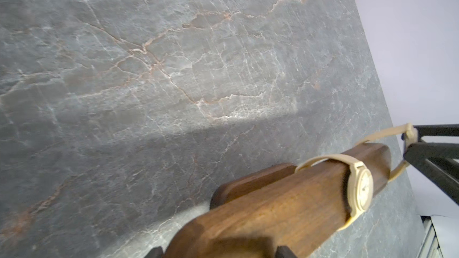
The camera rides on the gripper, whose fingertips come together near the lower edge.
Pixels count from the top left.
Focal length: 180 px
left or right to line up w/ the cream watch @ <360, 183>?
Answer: The cream watch @ <360, 183>? right.
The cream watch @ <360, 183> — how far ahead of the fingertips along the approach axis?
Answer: 0.044 meters from the fingertips.
